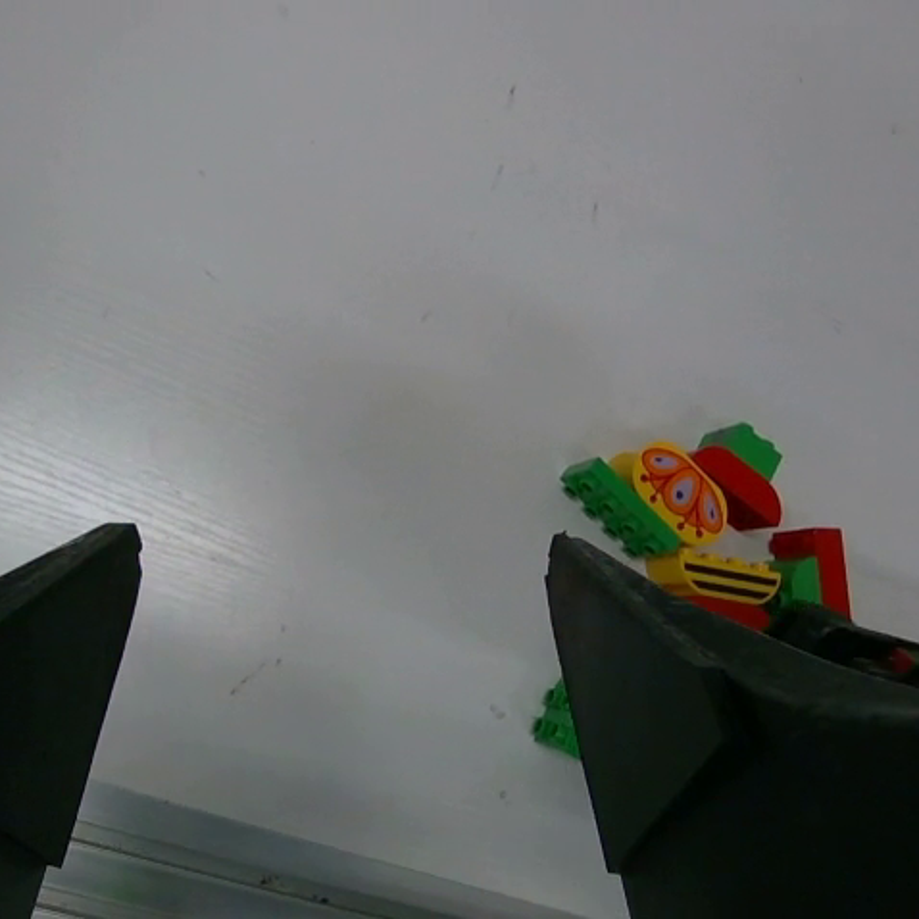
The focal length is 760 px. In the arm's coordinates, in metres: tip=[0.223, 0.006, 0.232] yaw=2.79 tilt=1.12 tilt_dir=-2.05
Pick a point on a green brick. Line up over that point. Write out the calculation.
Green brick: at (606, 496)
Spot straight below the gripper: (235, 595)
Offset right in the image: about 0.185 m
Offset up in the image: about 0.053 m
Image right, in the arm's axes = (cos(yaw), sin(yaw)) = (cos(2.79), sin(2.79)) = (-0.939, 0.344)
Image up, in the arm's axes = (-sin(yaw), cos(yaw)) = (-0.344, -0.939)
Move = offset right * image right + offset up * image up = 0.185 * (-0.939, 0.344) + 0.053 * (-0.344, -0.939) = (-0.192, 0.014) m
Target = tip + move = (0.223, 0.006) + (-0.192, 0.014) = (0.031, 0.020) m
Distance to move = sqrt((-0.192)^2 + 0.014^2) = 0.193 m
Lined up to begin with (within 0.02 m)? 0.193 >= 0.02, so no
